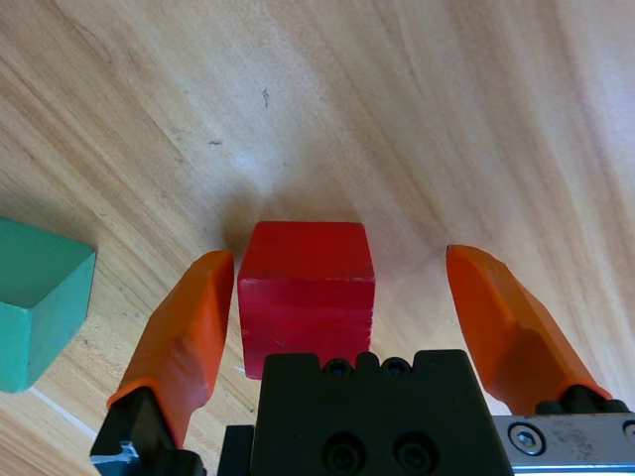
(1) How far is the teal-green cube seen at [39, 297] from me, looking through this camera? Tell me briefly.
Solution: Around 123 mm.
(2) How much distance lies between the teal-green cube seen at [39, 297] and the red cube seen at [305, 287], point to point? Answer in a sentence.
Solution: That's roughly 86 mm.
(3) Estimate depth: the red cube seen at [305, 287]. Tell me briefly.
Solution: Maybe 109 mm.
(4) the spot at [219, 146] further than 200 mm from cam
True or false?
Solution: False
